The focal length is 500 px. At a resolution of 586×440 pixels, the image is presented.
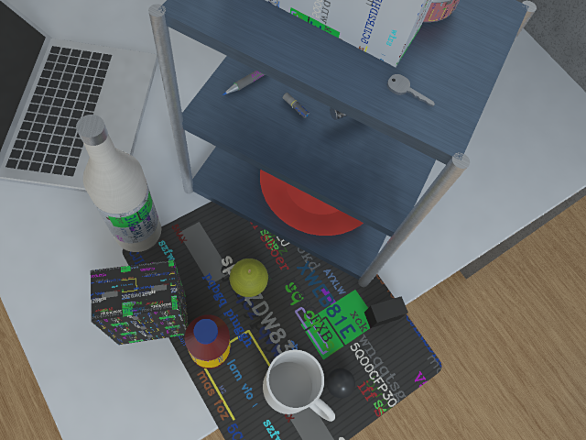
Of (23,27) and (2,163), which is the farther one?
(23,27)

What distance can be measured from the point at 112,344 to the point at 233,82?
16.78 inches

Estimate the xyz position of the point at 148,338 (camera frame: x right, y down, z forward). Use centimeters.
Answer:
(-21.4, 17.6, 74.9)

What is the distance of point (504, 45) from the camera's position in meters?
0.54

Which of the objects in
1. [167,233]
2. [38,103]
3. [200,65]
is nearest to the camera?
[167,233]

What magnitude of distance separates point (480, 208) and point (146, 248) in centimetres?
59.0

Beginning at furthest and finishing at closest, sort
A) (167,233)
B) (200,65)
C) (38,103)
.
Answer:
(200,65) → (38,103) → (167,233)

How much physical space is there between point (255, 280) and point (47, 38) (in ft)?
2.03

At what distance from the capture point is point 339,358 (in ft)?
2.56

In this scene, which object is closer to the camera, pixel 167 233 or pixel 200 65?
pixel 167 233

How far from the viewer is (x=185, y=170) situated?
31.24 inches

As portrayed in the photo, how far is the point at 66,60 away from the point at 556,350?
1.70m

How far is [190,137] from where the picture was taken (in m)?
0.91

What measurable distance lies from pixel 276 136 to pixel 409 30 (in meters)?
0.26

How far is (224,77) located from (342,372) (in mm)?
459

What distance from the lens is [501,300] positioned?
5.810 feet

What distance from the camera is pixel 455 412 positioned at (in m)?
1.60

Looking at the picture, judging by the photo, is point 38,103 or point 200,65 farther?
point 200,65

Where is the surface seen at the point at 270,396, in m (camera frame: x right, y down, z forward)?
(-0.030, 0.233, 0.666)

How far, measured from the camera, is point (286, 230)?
0.84m

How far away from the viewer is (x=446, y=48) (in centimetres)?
53.1

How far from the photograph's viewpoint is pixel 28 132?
86.8 centimetres

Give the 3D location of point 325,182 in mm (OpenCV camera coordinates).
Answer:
(43, -49, 668)
